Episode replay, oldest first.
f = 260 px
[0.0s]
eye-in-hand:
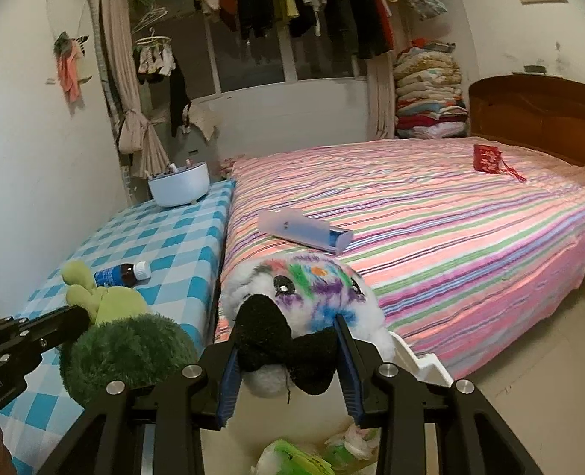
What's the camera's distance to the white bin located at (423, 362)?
Roughly 0.184 m.

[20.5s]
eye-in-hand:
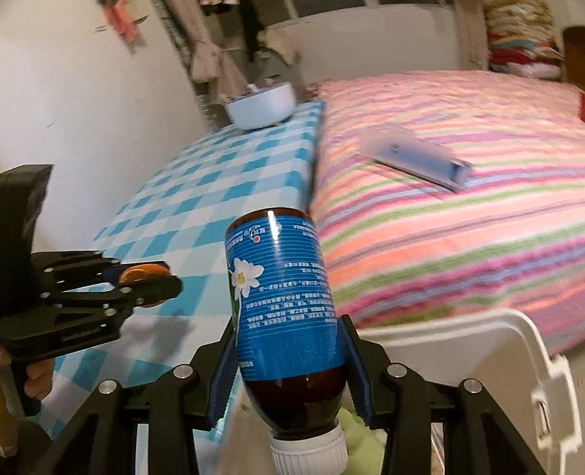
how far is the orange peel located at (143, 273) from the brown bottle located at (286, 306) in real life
Roughly 0.137 m.

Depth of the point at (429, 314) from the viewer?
Roughly 0.251 m.

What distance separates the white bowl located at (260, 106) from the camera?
Roughly 0.700 m.

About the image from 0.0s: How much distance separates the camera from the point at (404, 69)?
Roughly 2.116 m.

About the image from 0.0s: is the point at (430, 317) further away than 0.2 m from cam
Yes.

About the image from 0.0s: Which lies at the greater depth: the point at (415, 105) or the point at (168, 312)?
The point at (415, 105).

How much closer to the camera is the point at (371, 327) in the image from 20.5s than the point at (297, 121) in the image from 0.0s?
2.383 m.

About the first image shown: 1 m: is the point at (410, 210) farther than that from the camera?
No.

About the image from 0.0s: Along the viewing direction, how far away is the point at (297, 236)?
Roughly 0.403 m.

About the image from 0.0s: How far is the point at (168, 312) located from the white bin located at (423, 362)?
Roughly 0.311 m.

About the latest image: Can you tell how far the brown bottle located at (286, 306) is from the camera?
Roughly 0.087 m.

